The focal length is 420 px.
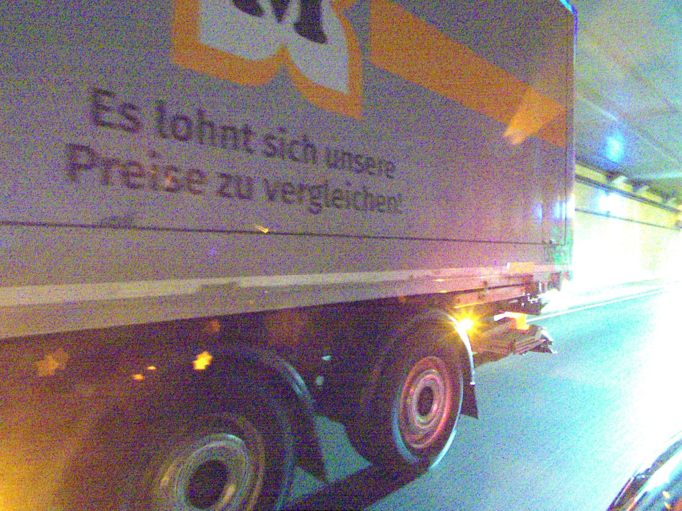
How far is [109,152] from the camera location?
4.81ft

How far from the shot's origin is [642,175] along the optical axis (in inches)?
739

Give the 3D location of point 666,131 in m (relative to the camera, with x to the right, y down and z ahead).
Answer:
(8.86, -3.26, 12.00)

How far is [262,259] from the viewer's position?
5.83 ft

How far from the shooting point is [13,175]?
1.27 metres

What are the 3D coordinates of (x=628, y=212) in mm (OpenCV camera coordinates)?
(12578, -1810, 19216)

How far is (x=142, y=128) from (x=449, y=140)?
80.7 inches

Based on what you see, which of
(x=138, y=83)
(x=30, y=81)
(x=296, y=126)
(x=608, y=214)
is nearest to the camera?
(x=30, y=81)

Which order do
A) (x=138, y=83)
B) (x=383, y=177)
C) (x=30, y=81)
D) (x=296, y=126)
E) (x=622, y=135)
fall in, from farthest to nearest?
(x=622, y=135) → (x=383, y=177) → (x=296, y=126) → (x=138, y=83) → (x=30, y=81)

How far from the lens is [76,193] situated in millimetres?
1294

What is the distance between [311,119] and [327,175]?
0.93ft

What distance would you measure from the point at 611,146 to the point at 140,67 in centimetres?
1562

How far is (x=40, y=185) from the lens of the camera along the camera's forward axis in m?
1.25

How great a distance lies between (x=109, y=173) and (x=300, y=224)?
81 centimetres

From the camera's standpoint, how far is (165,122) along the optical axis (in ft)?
4.92

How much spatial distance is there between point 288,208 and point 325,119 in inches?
17.5

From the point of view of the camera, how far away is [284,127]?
1.84 meters

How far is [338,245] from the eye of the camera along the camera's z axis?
7.29 ft

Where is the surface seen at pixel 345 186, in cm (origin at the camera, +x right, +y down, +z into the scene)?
(2, -35, 223)

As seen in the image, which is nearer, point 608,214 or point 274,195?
point 274,195

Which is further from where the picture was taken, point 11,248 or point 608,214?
point 608,214

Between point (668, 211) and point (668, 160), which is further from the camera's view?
point (668, 211)

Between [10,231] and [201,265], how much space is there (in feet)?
1.99
